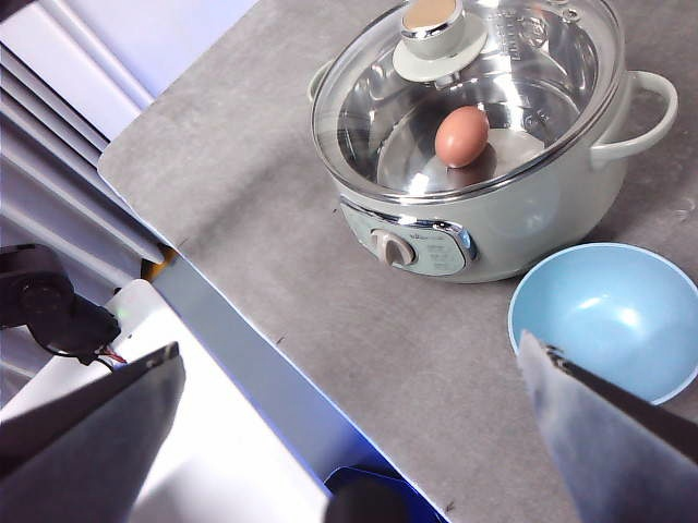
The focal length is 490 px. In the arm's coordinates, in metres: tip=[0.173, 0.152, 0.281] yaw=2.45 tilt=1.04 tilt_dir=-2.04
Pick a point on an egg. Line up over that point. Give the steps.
Egg: pixel (461, 135)
Going straight down, the gripper lands at: (486, 516)
Offset right in the image: about 0.032 m (as if seen from straight overhead; perspective puts the point's pixel left of the landing spot)
Offset up in the image: about 0.275 m
Image right, in the arm's axes = (cos(yaw), sin(yaw)) = (cos(2.45), sin(2.45)) = (-0.770, 0.638)
Image up, in the arm's axes = (-sin(yaw), cos(yaw)) = (-0.638, -0.770)
Move = offset right * image right + offset up * image up = 0.032 * (-0.770, 0.638) + 0.275 * (-0.638, -0.770) = (-0.200, -0.191) m
Target = tip + move = (0.173, 0.152) + (-0.200, -0.191) = (-0.027, -0.039) m
Distance to move = sqrt((-0.200)^2 + (-0.191)^2) = 0.277 m
Lined up before the move (within 0.02 m)? 0.277 >= 0.02, so no
